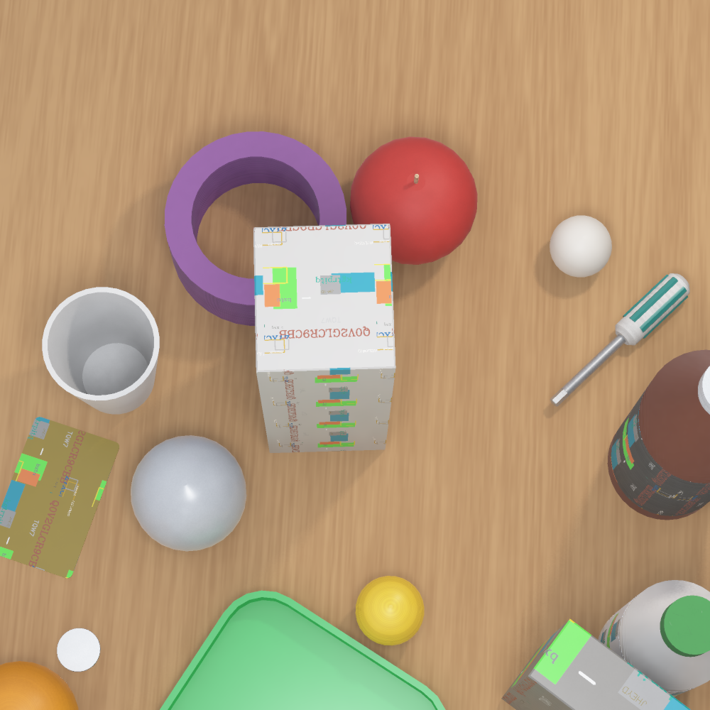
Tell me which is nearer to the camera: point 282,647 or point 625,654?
point 625,654

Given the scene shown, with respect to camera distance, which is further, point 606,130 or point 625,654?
point 606,130

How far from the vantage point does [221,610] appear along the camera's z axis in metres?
1.139

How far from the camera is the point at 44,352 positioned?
109.1cm

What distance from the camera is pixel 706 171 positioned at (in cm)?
120.8

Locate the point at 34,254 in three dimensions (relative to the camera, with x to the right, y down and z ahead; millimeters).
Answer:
(-197, -62, 1190)

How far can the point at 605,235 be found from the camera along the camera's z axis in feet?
3.818

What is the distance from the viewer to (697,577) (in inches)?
45.13

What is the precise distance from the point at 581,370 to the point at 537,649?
0.552 ft

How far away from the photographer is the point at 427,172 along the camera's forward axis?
44.56 inches

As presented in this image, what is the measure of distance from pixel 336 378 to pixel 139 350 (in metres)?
0.227

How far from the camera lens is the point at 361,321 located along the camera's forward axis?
3.169 ft

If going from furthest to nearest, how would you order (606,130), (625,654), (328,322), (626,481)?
(606,130)
(626,481)
(625,654)
(328,322)

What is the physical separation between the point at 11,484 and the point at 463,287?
0.977 ft

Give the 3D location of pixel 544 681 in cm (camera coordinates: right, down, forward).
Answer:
(9.5, 16.3, 97.0)

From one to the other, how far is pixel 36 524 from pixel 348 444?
0.191 meters

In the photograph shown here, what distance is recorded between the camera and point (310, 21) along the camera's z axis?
122.9 cm
